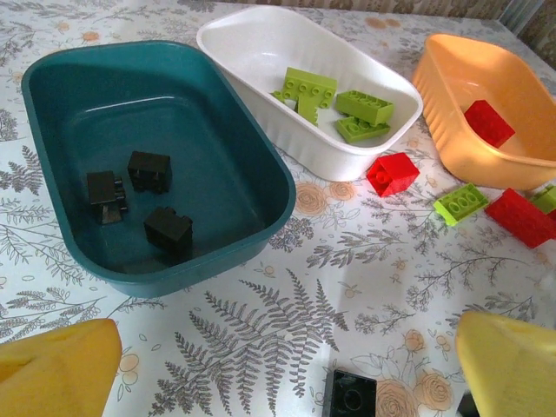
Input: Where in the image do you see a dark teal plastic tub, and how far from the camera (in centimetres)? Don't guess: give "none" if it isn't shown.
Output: 217,130, 36 centimetres
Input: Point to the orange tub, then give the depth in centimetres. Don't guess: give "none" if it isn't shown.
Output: 469,78, 53 centimetres
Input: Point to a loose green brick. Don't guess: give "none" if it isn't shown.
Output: 461,203
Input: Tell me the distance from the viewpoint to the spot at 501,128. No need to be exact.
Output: 44 centimetres or so.
